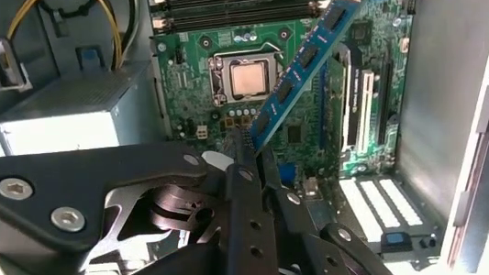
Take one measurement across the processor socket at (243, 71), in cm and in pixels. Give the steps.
Physical span ~ 4.5 cm
Edge pixels: (243, 54), (244, 100)
Span in the image = sqrt((244 - 243)**2 + (100 - 54)**2) = 46 px
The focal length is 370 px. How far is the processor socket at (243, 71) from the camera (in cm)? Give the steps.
Distance from the camera = focal length * physical span / span in the image = 370 * 4.5 / 46 = 36.2 cm
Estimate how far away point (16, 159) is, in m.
0.082
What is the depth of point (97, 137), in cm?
24.7
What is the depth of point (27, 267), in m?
0.072
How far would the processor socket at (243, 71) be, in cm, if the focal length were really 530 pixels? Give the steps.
Distance from the camera = focal length * physical span / span in the image = 530 * 4.5 / 46 = 51.8 cm
